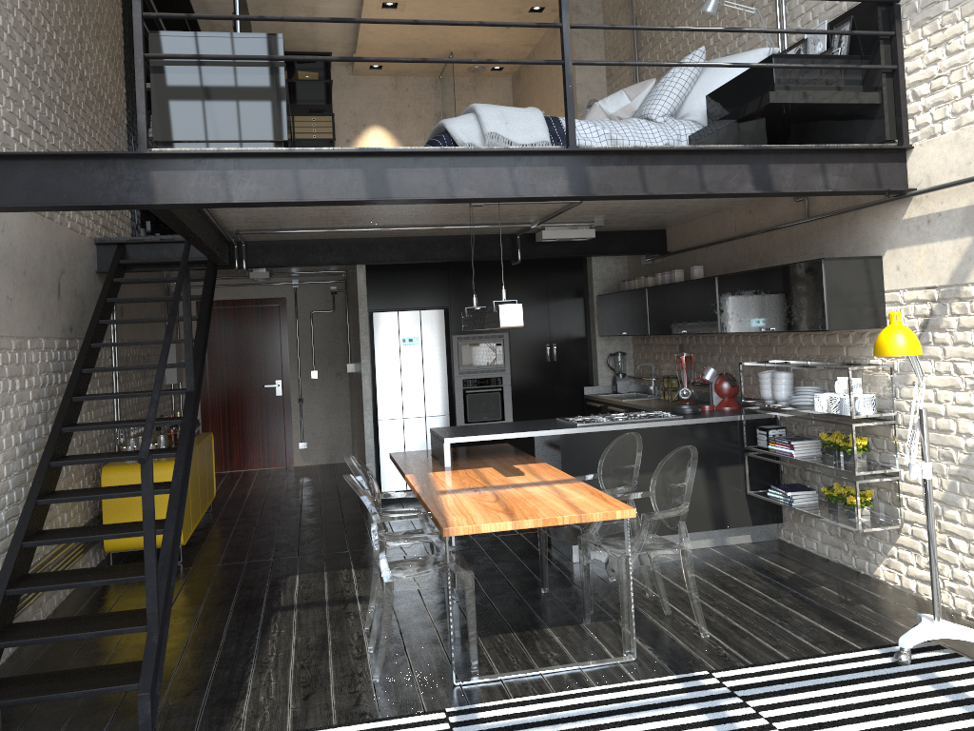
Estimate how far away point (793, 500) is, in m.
5.586
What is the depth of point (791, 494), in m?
5.587
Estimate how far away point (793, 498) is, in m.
5.585
